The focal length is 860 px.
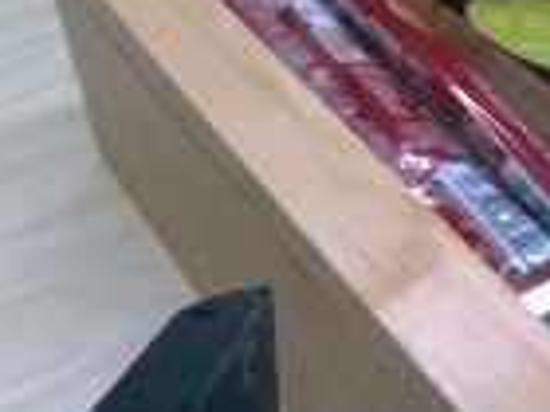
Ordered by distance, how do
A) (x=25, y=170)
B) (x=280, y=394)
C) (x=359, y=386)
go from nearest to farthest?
1. (x=359, y=386)
2. (x=280, y=394)
3. (x=25, y=170)

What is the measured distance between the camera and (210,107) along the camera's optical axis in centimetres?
19.0

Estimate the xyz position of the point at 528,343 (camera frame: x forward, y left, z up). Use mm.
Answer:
(138, -43, -23)

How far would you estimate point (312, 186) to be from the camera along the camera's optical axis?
0.557 feet

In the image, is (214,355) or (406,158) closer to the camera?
(214,355)

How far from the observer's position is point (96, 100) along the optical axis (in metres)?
0.285

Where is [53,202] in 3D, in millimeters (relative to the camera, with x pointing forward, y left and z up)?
(300, 70, 0)

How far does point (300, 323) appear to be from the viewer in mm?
187

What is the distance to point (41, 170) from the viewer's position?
313 millimetres

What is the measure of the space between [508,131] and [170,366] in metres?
0.139

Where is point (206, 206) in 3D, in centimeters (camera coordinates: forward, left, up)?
(21.5, 1.5, -0.1)

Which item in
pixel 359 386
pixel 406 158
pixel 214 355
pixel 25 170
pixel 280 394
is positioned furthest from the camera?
pixel 25 170

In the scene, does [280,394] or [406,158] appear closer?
[406,158]

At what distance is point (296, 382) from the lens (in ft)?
0.680

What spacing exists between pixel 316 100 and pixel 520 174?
49 millimetres

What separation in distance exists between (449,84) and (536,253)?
5.2cm

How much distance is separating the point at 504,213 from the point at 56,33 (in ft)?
0.781

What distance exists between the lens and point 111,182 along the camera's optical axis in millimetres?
306

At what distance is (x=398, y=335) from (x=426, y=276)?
0.56 inches

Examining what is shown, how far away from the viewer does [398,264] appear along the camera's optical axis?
153 mm

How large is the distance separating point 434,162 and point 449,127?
0.46 inches

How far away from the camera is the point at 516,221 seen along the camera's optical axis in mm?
189
